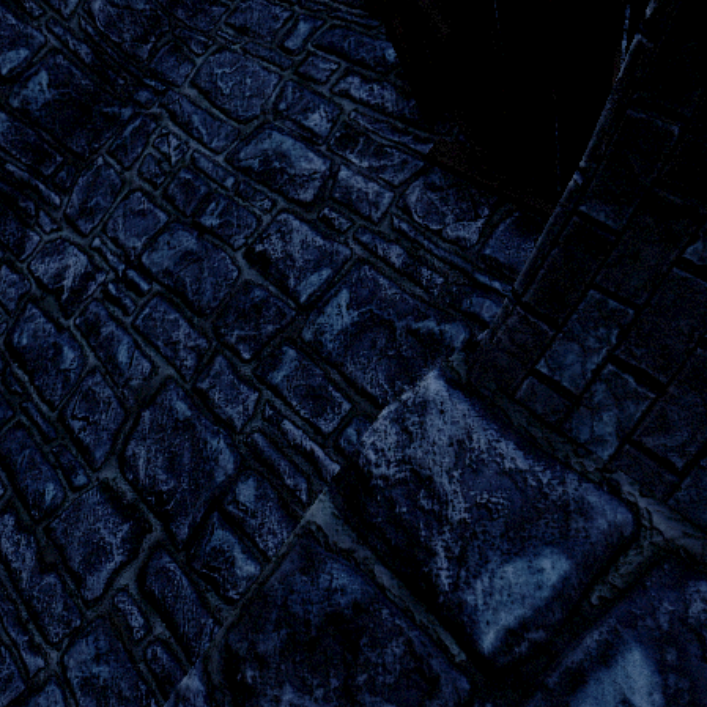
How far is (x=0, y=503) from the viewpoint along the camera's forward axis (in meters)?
4.77

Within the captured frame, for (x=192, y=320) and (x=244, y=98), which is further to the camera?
(x=244, y=98)

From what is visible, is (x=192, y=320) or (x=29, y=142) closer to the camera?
(x=192, y=320)

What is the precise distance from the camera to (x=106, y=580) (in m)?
4.10

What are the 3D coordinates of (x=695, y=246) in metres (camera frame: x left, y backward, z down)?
(-0.97, -1.36, -0.31)

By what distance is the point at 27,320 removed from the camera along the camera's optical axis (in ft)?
17.4

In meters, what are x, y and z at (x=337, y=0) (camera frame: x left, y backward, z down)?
(0.15, -4.79, -3.54)

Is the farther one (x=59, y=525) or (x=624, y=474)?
(x=59, y=525)

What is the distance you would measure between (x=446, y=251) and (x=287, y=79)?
2.60 metres

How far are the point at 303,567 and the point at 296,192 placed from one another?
11.0 ft

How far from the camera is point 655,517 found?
141cm

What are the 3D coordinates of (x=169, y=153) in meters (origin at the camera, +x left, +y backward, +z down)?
(1.89, -5.16, -2.08)

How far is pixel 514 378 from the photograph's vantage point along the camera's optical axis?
5.41 ft

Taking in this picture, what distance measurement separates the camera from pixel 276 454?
3.79 m

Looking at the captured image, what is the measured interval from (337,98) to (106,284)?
2.84 m

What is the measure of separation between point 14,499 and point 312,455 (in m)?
2.91

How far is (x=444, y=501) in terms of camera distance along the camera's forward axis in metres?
1.65

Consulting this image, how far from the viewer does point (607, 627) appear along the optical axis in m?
1.40

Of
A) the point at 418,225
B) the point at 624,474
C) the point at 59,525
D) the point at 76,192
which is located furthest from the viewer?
the point at 76,192

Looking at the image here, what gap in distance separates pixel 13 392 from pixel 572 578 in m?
5.33

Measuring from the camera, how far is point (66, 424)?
4.71 metres

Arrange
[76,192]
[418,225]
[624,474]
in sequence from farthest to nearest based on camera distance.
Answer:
[76,192] → [418,225] → [624,474]

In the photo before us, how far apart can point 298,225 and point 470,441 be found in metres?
3.05
